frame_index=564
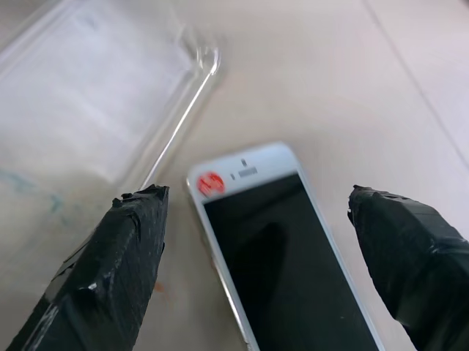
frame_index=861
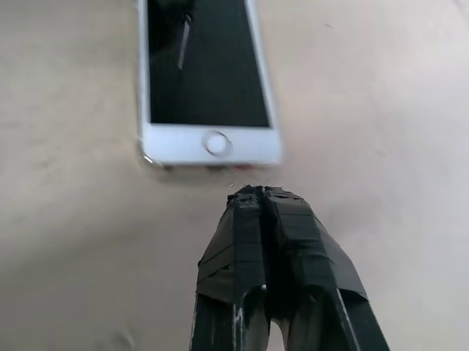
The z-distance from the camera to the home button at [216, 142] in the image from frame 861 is twelve centimetres.
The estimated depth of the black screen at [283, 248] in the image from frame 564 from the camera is twelve centimetres.
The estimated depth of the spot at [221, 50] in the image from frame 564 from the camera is fifteen centimetres.
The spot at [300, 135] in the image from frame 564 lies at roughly fifteen centimetres from the camera.
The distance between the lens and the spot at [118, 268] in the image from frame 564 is six centimetres.
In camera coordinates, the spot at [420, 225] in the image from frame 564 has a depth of seven centimetres.
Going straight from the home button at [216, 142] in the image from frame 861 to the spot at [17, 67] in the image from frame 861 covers eight centimetres.
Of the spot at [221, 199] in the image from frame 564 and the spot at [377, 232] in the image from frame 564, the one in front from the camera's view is the spot at [377, 232] in the image from frame 564.
